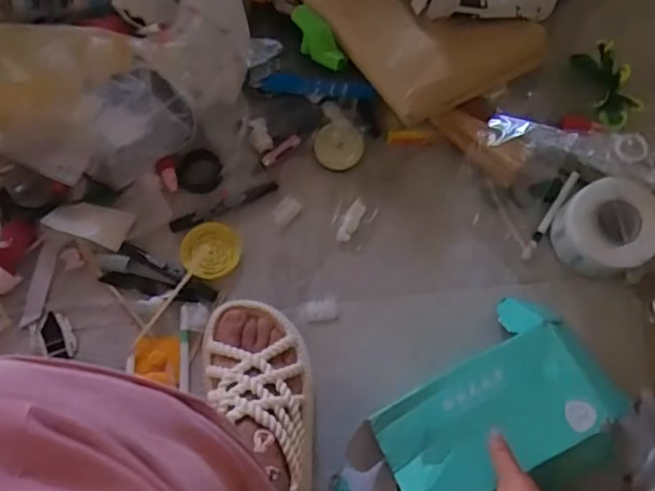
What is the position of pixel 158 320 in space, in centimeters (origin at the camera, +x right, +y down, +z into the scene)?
(-18.3, 8.1, 65.3)

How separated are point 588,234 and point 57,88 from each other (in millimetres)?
596

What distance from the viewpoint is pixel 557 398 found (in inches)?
23.14

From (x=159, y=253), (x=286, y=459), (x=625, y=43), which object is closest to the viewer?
(x=286, y=459)

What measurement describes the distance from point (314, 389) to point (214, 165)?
283 millimetres

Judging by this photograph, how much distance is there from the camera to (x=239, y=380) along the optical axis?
57.5 cm

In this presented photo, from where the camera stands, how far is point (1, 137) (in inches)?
25.64

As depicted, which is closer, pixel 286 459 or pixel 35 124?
pixel 286 459

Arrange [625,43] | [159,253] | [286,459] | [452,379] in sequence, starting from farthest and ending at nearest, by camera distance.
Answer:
[625,43], [159,253], [452,379], [286,459]

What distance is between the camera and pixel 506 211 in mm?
690

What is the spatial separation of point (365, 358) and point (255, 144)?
0.275 meters

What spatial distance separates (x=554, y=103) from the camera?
29.23 inches

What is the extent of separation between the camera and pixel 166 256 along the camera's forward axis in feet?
2.213

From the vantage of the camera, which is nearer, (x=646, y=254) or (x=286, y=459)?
(x=286, y=459)

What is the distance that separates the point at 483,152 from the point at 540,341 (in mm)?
221

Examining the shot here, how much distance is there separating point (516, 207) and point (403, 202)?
0.127m

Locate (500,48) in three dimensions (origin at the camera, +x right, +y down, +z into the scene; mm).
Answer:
(205, -234, 720)

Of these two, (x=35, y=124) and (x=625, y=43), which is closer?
(x=35, y=124)

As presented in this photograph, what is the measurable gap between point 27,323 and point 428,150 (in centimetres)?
49.3

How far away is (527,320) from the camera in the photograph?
0.624m

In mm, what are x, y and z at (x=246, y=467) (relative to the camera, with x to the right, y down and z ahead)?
(-46, 125, 342)

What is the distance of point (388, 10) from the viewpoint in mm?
720

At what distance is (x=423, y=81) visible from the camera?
2.236 ft
